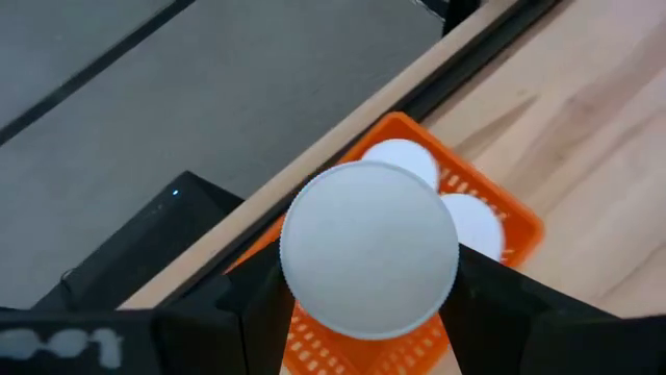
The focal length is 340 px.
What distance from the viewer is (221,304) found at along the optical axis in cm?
6.2

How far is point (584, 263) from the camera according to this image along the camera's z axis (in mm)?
223

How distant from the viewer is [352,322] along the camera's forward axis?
0.078 meters

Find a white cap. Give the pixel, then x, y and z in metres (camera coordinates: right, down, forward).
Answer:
(370, 250), at (0.008, 0.014, 0.081)

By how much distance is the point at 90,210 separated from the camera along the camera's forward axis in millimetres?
1222

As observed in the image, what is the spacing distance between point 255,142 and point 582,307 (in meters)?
1.227

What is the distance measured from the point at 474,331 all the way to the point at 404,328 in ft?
0.053

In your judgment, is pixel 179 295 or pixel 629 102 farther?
pixel 629 102

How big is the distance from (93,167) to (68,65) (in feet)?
1.786

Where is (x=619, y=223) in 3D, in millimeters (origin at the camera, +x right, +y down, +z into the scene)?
(194, 22, 228)

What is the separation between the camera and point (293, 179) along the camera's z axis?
257 millimetres

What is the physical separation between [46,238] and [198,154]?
2.047 ft

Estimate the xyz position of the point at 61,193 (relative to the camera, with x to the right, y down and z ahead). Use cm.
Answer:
(-103.5, 0.9, 126.1)

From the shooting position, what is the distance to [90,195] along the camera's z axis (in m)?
1.243

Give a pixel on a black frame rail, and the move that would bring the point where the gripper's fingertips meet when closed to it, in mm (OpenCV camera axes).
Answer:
(417, 94), offset (53, -93, 147)

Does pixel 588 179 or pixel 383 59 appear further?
pixel 383 59

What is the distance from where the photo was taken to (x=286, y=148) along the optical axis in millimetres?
1203

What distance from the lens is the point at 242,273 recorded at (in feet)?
0.251

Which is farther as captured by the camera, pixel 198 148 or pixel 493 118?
pixel 198 148
